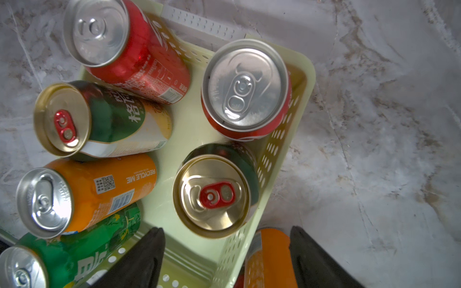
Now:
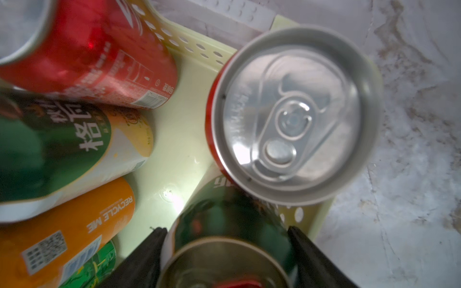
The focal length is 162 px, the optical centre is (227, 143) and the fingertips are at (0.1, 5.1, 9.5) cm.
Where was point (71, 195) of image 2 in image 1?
[120, 151]
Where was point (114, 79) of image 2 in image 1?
[150, 77]
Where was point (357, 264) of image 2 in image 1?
[339, 234]
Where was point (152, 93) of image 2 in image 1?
[172, 90]
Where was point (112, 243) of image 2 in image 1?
[138, 207]
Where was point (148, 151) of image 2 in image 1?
[167, 134]
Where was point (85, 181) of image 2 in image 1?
[129, 142]
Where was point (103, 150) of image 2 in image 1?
[140, 123]
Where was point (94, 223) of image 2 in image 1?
[130, 178]
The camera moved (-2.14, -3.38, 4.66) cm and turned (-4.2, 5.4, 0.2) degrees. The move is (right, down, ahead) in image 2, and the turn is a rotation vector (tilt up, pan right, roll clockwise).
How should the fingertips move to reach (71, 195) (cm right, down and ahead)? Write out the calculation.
Same point in image 1: (120, 151)
Lens distortion: small
Corrected for the turn = (120, 151) rotated by (4.2, -5.4, -0.2) degrees = (97, 140)
Parallax in y = 140 - 195 = -55 px
Pixels from centre = 140 - 143 = -3 px
Depth = (focal length * move down - pixels from centre * move ahead) / parallax = (162 * (-3.38) - (-3) * 4.66) / (-55) = (-547.56 - (-13.98)) / (-55) = -533.58 / (-55) = 9.7 cm
Right of the camera ~ -9.4 cm
Down from the camera ~ 2.9 cm
From the fingertips = (right, down, depth) - fingertips = (-9.4, 2.9, 9.7) - (0.1, 5.1, 9.5) = (-9.5, -2.2, 0.2) cm
Is that point where the fingertips would close? no
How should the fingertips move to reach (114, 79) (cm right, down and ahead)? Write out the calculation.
Same point in image 1: (150, 77)
Lens distortion: small, but non-square pixels can throw off triangulation
Depth ~ 8.9 cm
Right of the camera ~ -6.2 cm
Down from the camera ~ -3.3 cm
From the fingertips = (right, down, depth) - fingertips = (-6.2, -3.3, 8.9) - (0.1, 5.1, 9.5) = (-6.3, -8.4, -0.6) cm
Is that point where the fingertips would close? no
